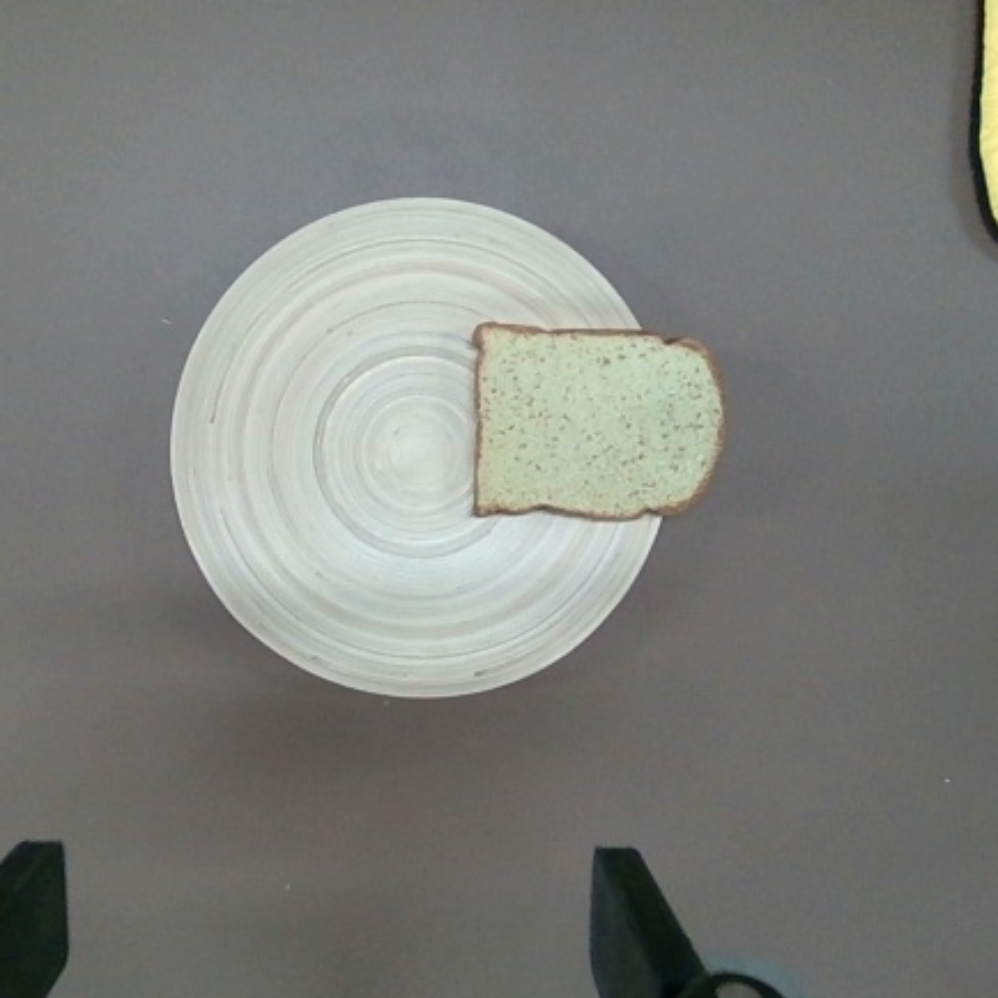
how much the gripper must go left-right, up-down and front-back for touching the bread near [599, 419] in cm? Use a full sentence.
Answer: The three-part move needed to put the fingertips on the bread near [599, 419] is 13.1 centimeters right, 9.3 centimeters up and 35.8 centimeters forward.
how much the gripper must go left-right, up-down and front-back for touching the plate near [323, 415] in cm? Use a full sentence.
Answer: The three-part move needed to put the fingertips on the plate is 3.1 centimeters left, 9.7 centimeters up and 39.9 centimeters forward.
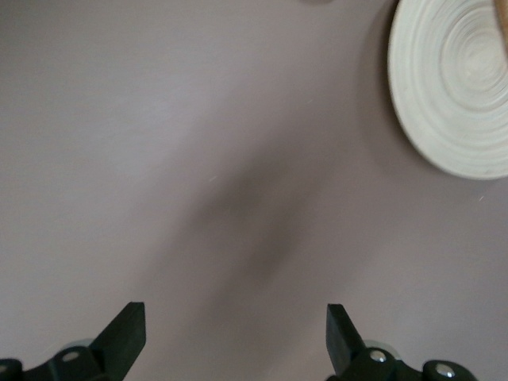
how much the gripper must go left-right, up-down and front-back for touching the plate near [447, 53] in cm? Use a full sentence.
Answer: The three-part move needed to put the fingertips on the plate is 23.6 centimeters right, 21.1 centimeters up and 21.6 centimeters forward.
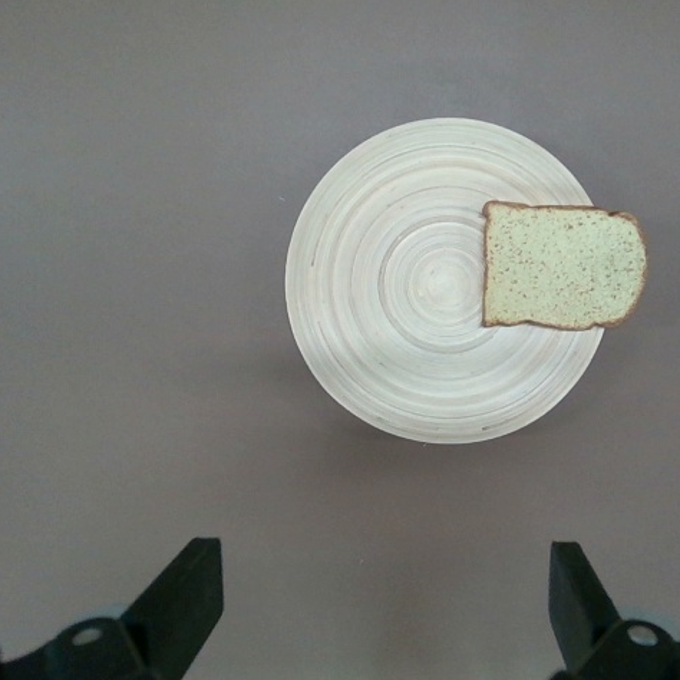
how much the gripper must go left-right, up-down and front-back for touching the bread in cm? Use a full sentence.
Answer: The three-part move needed to put the fingertips on the bread is 13.4 centimeters right, 10.1 centimeters up and 33.6 centimeters forward.
